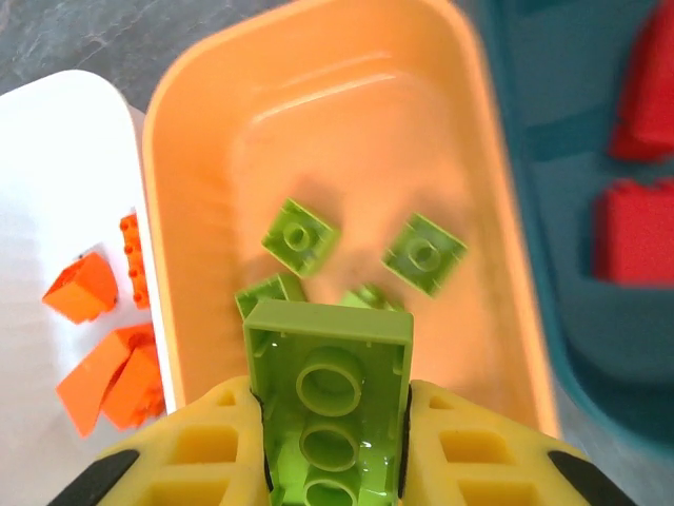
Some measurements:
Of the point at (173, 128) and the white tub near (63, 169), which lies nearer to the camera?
point at (173, 128)
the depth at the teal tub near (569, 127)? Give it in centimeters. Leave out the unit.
20.6
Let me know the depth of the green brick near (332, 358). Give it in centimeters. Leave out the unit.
7.4
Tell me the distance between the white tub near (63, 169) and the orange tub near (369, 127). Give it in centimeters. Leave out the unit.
22.9
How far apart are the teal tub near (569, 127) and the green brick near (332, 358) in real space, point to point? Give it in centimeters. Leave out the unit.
19.4
